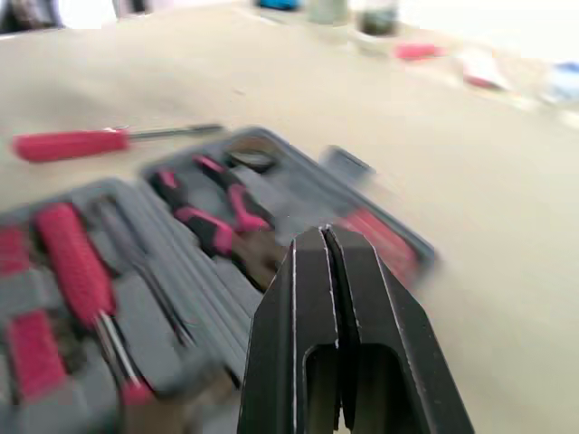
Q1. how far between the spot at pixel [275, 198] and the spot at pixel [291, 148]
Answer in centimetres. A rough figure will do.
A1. 6 cm.

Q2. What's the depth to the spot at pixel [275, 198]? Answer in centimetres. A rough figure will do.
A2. 25 cm.

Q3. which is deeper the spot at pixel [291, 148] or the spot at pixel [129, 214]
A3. The spot at pixel [291, 148].

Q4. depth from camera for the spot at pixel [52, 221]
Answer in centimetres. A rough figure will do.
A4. 22 cm.

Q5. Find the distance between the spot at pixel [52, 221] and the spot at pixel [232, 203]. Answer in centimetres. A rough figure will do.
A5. 11 cm.

